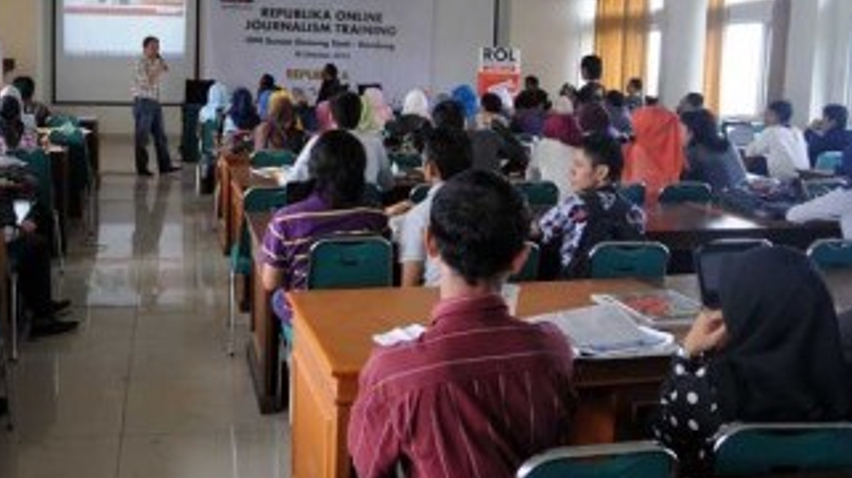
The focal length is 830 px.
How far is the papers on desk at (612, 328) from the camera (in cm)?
210.5
